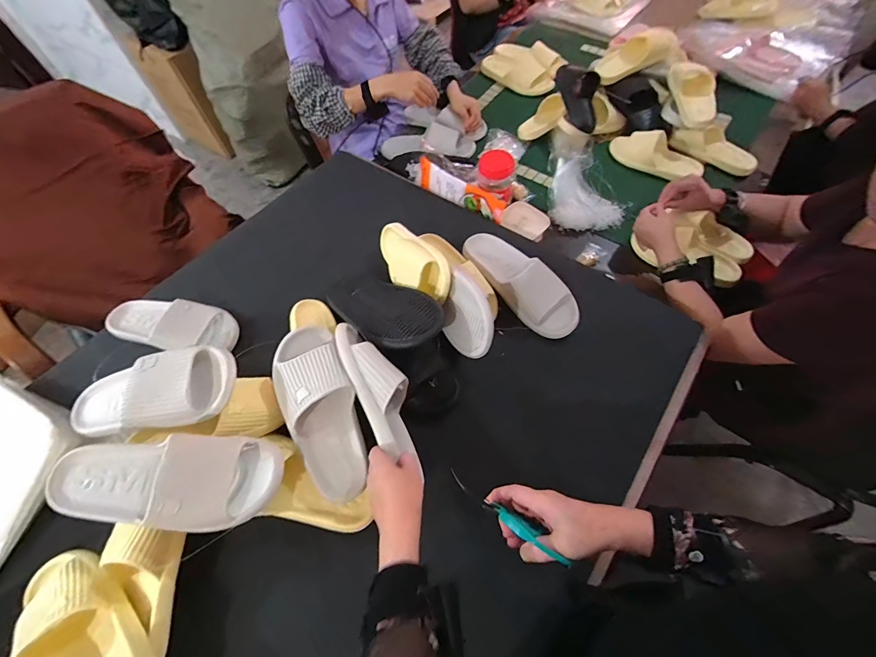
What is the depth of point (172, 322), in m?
0.68
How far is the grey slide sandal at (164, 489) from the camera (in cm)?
46.9
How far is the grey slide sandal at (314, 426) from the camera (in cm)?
54.2
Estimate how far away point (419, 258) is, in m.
0.69
